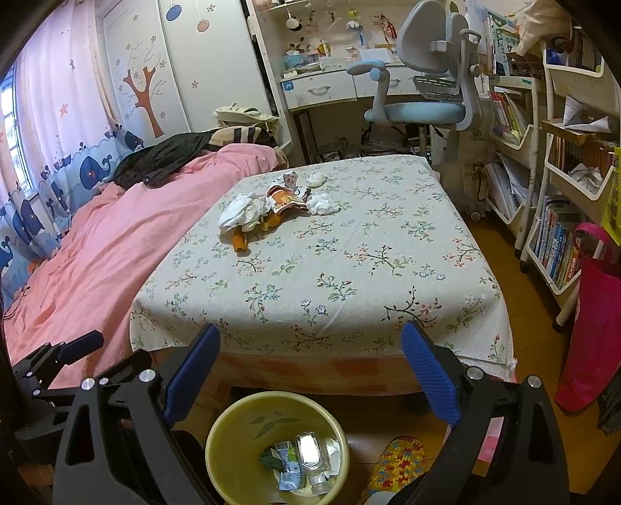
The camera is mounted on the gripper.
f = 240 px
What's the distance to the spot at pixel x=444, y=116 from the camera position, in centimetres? Estimated at 58.9 cm.
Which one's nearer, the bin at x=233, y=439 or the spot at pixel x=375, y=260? Closer: the spot at pixel x=375, y=260
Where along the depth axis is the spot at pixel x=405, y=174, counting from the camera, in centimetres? Depth: 44.8 cm.
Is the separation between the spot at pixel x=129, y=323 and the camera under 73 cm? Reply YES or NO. YES.
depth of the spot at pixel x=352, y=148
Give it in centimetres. About 161.2 cm.
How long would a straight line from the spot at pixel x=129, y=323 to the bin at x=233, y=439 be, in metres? My estimate is 0.264 m.
